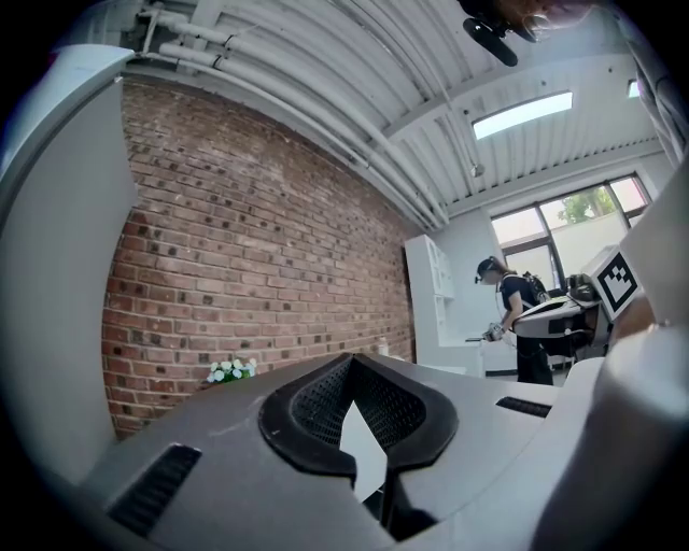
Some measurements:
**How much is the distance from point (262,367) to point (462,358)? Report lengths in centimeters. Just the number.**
154.3

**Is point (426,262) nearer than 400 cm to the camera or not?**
yes

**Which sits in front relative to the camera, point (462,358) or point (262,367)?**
point (262,367)

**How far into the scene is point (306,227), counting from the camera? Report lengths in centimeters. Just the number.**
96.4

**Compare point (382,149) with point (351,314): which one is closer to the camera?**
point (351,314)

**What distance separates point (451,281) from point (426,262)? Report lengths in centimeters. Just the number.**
101.3

